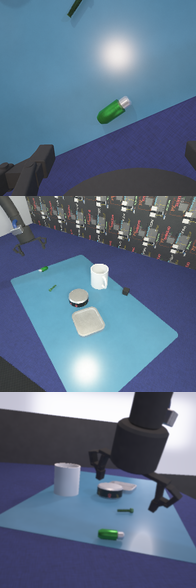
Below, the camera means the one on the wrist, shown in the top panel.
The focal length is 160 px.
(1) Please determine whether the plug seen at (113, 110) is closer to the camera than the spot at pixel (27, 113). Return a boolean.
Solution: True
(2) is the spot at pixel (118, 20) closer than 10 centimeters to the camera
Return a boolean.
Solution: False
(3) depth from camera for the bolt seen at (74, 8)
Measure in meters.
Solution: Approximately 0.223 meters.
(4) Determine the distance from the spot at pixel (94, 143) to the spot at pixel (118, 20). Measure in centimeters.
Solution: Close to 17.8 centimeters.
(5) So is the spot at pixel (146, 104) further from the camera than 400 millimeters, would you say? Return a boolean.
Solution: False
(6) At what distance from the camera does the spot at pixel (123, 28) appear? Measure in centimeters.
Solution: Roughly 21.3 centimeters from the viewpoint.
